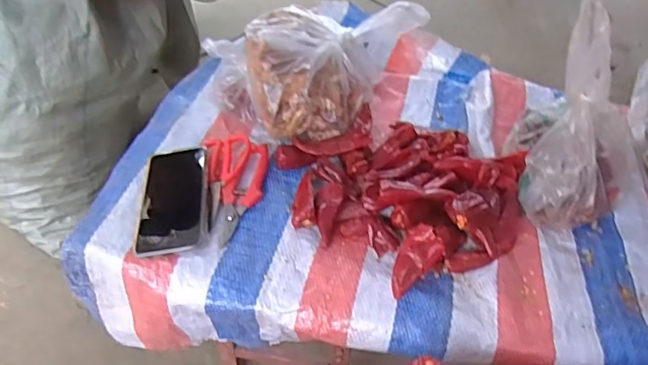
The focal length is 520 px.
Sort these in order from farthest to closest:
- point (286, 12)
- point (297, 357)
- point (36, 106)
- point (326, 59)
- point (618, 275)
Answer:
1. point (36, 106)
2. point (297, 357)
3. point (286, 12)
4. point (326, 59)
5. point (618, 275)

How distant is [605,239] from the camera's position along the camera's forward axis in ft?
2.006

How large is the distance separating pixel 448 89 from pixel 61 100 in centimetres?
77.8

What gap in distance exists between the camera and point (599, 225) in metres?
0.626

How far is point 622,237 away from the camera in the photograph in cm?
61.4

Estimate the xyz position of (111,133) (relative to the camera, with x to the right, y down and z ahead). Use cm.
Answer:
(-47.8, -10.9, 116.7)

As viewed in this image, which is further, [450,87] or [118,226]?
[450,87]

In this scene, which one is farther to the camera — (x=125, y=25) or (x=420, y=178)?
(x=125, y=25)

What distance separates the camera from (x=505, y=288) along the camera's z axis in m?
0.557

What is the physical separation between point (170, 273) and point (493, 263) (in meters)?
0.359

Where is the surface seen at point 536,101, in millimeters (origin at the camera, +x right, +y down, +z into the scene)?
(322, -123, 774)

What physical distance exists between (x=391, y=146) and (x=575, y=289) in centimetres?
27.3

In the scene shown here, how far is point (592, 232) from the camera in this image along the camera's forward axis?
619 millimetres

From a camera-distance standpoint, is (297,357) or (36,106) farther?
(36,106)

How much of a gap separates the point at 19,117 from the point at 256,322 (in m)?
0.777

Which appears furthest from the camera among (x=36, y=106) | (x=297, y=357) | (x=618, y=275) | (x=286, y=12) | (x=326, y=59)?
(x=36, y=106)

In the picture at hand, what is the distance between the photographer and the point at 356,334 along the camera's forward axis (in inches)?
21.07

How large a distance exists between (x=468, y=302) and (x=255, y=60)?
15.72 inches

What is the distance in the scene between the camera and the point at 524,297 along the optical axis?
0.551 metres

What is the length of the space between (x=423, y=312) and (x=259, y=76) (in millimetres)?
359

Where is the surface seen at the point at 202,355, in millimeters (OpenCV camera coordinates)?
(-237, 339, 1010)

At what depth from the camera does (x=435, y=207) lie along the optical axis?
596mm

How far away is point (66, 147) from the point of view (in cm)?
111.7
